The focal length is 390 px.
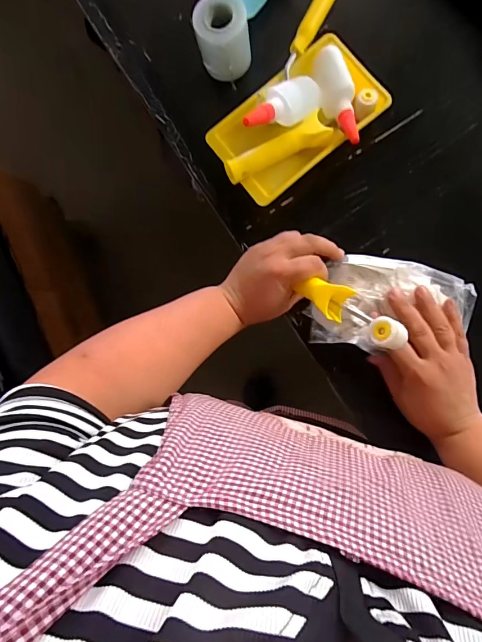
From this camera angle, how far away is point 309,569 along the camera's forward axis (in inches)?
6.55

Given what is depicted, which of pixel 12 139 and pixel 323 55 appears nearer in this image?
pixel 323 55

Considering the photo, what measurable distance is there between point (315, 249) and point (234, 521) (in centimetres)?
30.2

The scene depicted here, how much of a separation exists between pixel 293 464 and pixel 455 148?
1.573ft

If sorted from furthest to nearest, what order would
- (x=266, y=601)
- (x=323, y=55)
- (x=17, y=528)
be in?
(x=323, y=55) → (x=17, y=528) → (x=266, y=601)

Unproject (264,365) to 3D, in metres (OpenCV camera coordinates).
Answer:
(0.081, 0.153, 1.298)

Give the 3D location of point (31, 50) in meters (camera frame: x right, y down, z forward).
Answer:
(-0.826, -1.062, 1.594)

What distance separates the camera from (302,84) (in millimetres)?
474

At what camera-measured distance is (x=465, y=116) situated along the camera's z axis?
50.0cm

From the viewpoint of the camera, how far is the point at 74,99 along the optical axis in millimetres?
1713

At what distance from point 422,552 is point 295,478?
0.075 m

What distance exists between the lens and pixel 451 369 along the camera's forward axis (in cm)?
38.9

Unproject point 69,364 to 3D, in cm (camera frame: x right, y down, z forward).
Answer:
(-15.1, 3.9, 34.4)

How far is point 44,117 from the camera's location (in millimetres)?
1700

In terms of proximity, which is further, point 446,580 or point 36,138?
point 36,138

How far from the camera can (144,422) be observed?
0.271 meters

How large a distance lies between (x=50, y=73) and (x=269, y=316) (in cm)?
176.4

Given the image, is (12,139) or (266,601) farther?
(12,139)

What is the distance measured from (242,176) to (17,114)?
5.473 feet

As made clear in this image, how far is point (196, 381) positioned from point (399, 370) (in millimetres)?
904

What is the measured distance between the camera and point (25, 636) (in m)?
0.131

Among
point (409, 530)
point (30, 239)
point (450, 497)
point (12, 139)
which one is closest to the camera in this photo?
point (409, 530)

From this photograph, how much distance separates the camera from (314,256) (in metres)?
0.412
